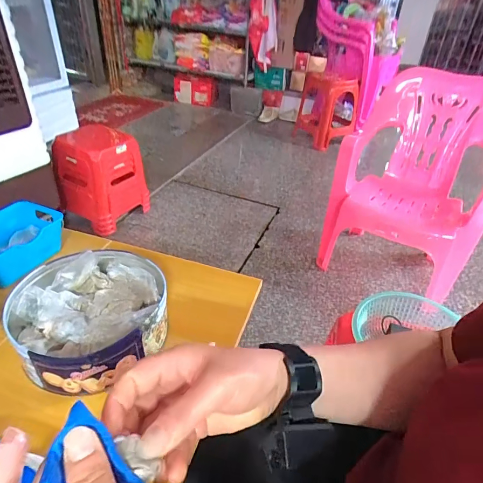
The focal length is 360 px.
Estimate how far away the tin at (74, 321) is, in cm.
48.0
